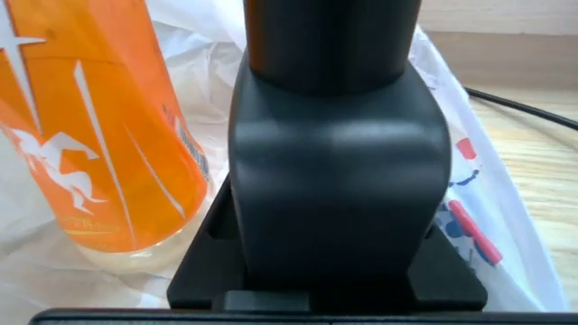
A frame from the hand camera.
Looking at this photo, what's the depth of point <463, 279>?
7.0 centimetres.
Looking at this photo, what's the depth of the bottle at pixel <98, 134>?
9.2 centimetres.
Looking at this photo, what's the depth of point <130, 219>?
11.7 centimetres.
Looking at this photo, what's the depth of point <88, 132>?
9.0 centimetres.
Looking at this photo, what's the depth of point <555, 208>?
16.4 centimetres.
